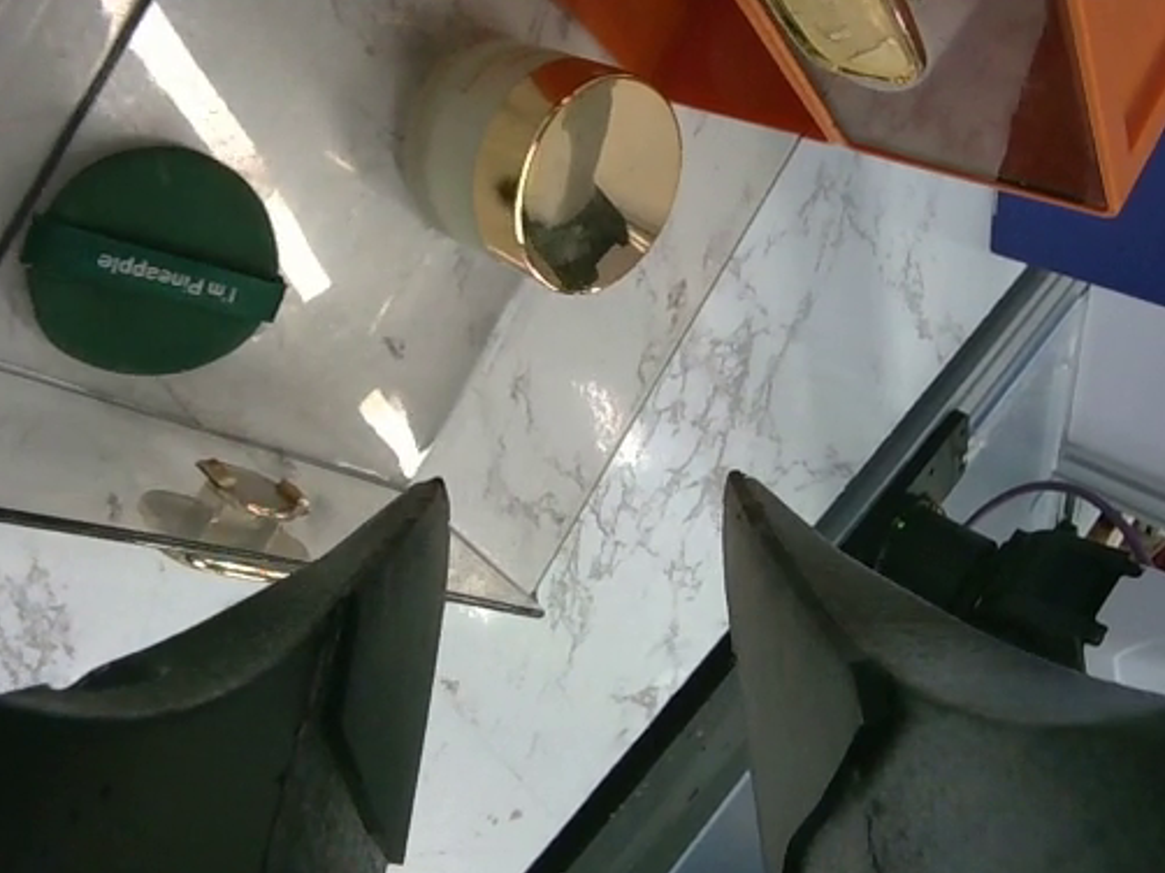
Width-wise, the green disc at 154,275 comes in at 5.0 cm.
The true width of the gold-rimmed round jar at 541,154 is 7.0 cm.
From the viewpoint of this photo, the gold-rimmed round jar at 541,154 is 20.4 cm away.
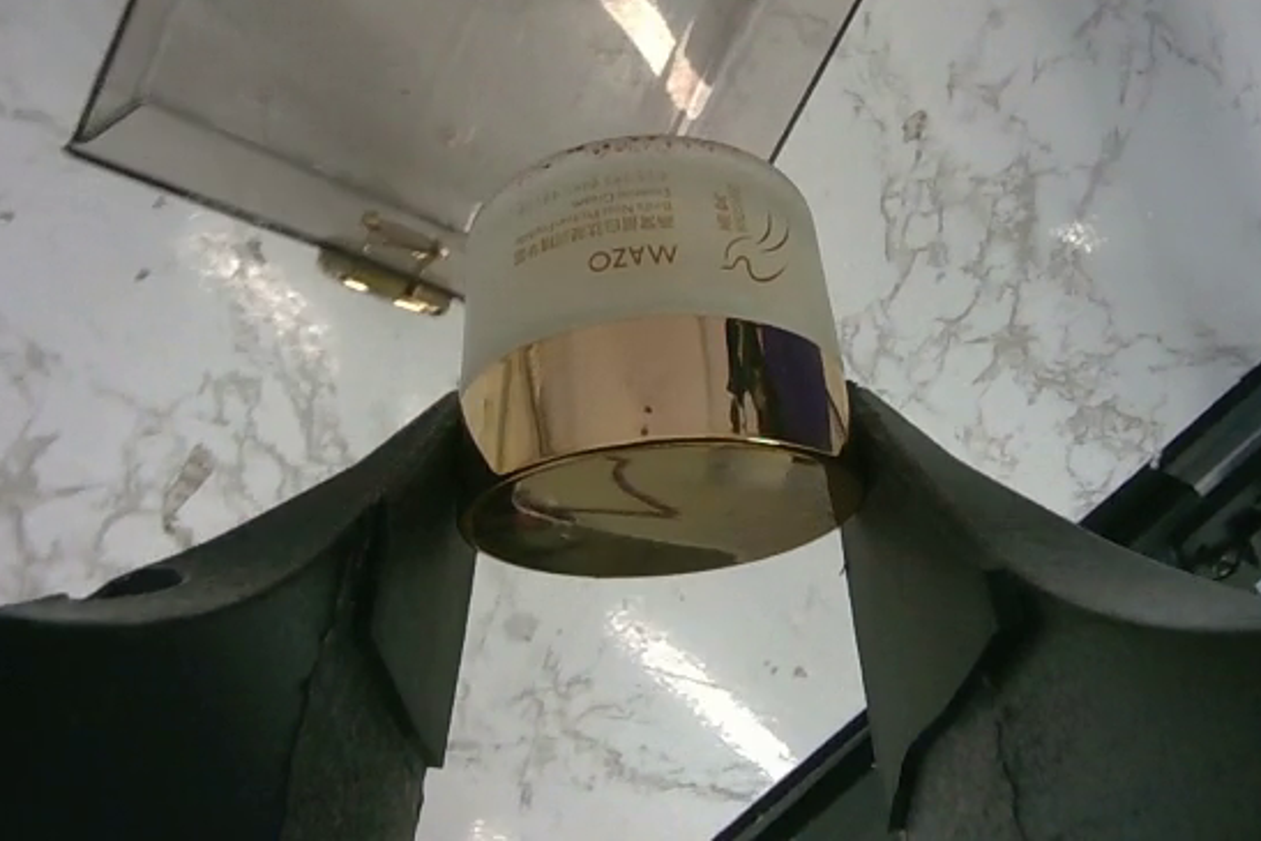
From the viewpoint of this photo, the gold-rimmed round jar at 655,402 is 9.9 cm away.
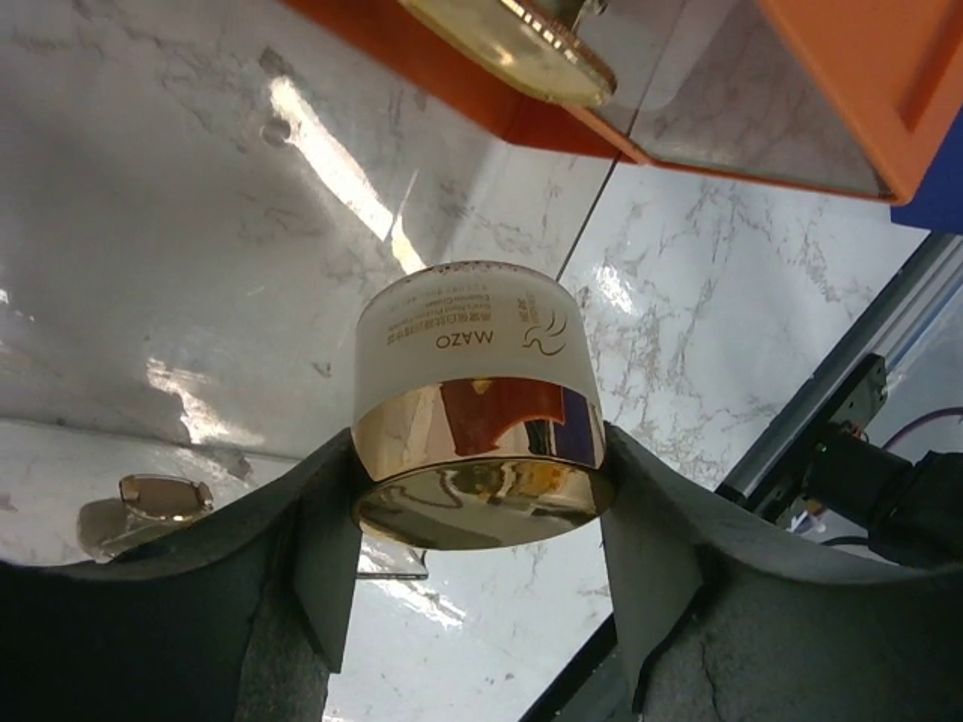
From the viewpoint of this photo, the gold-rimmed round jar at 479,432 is 10.5 cm away.
